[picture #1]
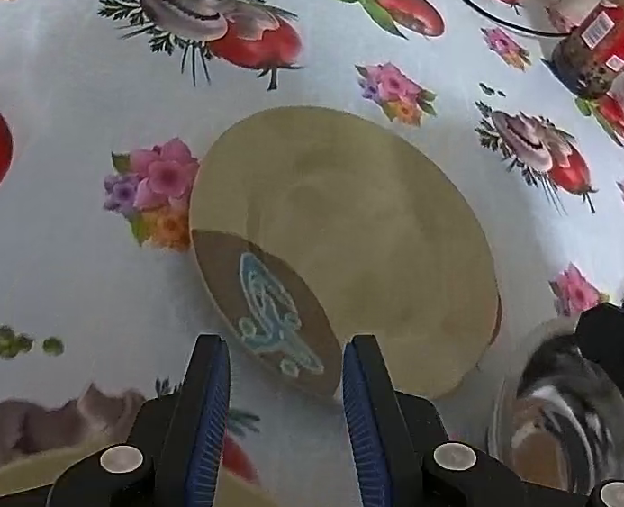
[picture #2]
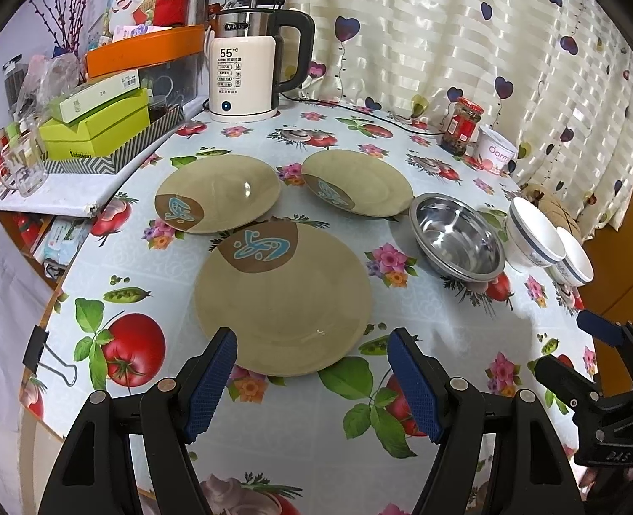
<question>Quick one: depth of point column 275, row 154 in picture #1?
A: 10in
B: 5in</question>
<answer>A</answer>
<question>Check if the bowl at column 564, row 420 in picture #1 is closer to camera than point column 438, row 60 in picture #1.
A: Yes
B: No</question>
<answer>A</answer>
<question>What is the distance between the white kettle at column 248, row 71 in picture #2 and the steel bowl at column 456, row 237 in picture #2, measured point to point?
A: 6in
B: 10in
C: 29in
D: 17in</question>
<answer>D</answer>
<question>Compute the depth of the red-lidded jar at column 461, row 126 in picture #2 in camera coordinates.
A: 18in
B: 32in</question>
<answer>A</answer>
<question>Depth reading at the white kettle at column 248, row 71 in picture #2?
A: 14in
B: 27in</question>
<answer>A</answer>
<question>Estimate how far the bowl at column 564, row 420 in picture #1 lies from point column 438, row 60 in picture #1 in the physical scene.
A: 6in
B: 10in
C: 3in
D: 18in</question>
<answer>B</answer>
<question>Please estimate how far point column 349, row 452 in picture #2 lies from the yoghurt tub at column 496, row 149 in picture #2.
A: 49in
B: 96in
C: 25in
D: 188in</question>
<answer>C</answer>
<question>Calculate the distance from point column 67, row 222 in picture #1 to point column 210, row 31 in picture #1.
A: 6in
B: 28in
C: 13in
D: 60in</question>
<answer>A</answer>
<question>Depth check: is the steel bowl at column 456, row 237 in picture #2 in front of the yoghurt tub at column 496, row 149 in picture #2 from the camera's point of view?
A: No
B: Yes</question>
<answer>B</answer>
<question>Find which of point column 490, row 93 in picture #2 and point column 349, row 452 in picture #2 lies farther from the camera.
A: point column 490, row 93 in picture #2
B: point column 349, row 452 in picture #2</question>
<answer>A</answer>
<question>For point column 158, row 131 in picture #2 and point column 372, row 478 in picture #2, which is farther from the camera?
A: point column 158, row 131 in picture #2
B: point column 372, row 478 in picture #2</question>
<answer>A</answer>
